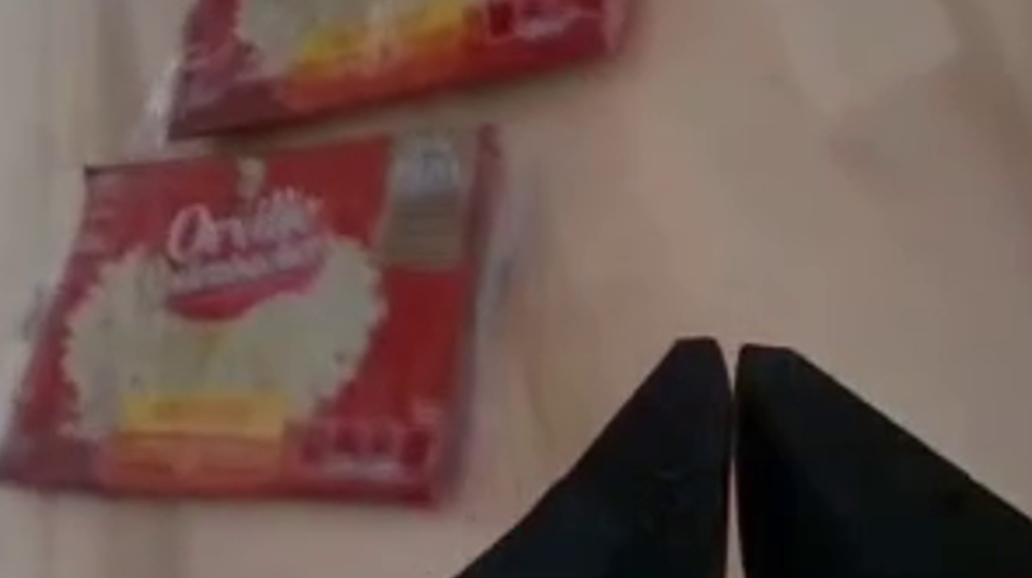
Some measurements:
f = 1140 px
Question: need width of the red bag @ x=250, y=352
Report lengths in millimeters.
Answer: About 101 mm.

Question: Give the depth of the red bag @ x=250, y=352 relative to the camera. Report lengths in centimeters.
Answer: About 31.7 cm.

